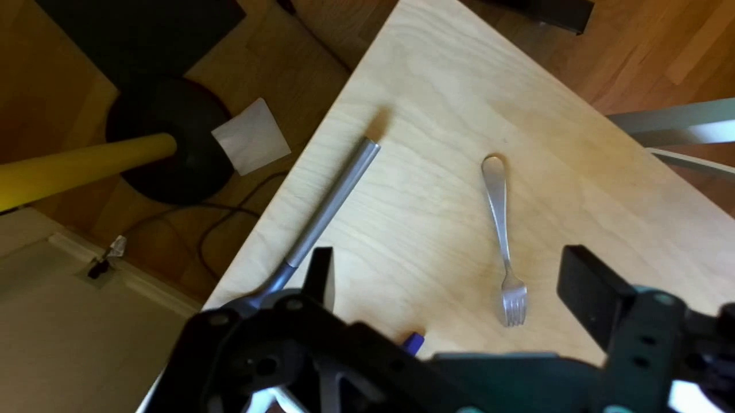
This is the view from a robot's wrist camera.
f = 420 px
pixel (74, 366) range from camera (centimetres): 89.3
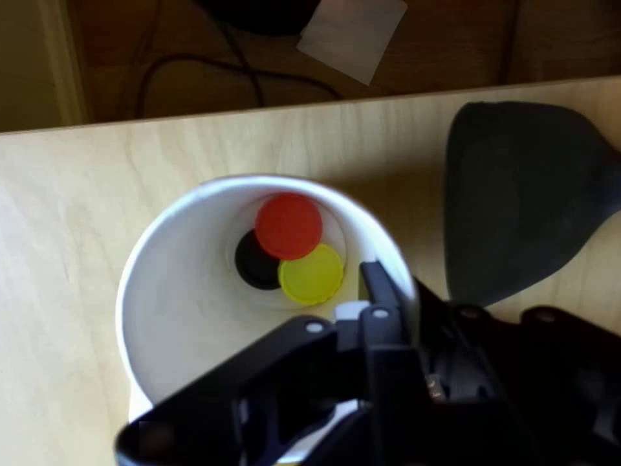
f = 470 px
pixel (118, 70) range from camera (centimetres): 91.0
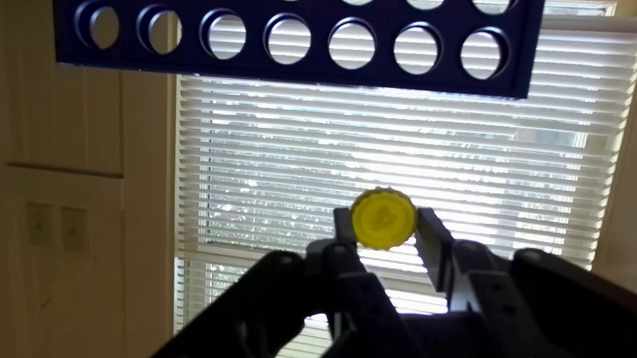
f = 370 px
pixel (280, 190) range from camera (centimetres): 81.0
